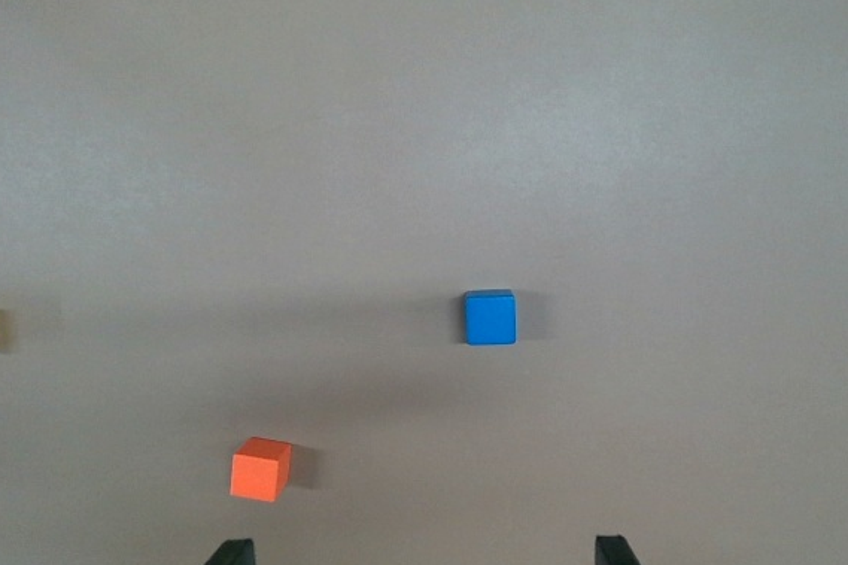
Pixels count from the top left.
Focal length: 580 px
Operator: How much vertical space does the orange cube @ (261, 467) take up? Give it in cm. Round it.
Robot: 5 centimetres
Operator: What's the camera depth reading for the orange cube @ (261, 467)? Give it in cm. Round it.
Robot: 62 centimetres
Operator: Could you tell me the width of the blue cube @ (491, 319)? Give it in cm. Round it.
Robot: 5 centimetres
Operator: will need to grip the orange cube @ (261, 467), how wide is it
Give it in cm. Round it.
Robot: 6 centimetres
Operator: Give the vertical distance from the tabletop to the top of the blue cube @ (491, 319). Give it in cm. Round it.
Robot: 5 centimetres
